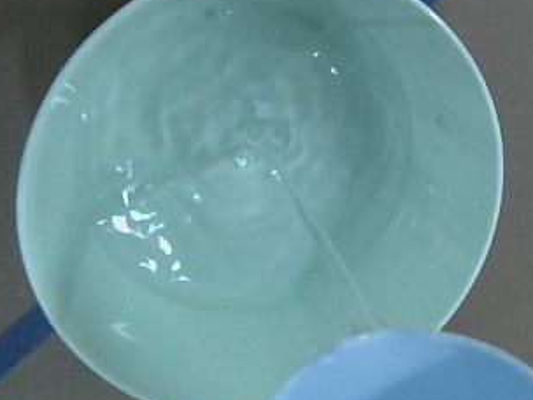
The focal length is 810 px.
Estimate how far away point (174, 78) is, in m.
0.221
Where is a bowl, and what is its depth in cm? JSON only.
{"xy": [262, 169], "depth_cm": 23.7}
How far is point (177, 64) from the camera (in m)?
0.220
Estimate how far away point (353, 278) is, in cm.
24.4
